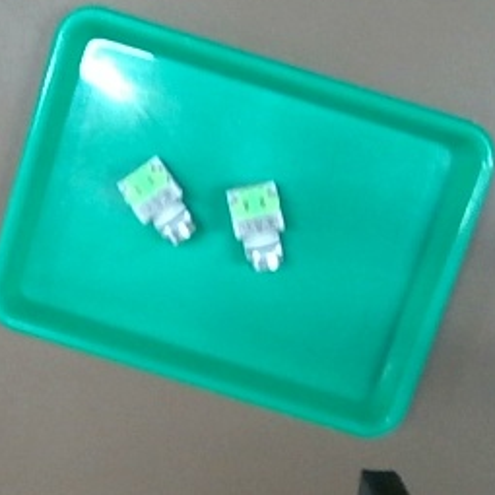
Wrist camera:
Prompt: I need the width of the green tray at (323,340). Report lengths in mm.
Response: 335 mm.

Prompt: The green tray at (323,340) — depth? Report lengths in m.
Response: 0.60 m.

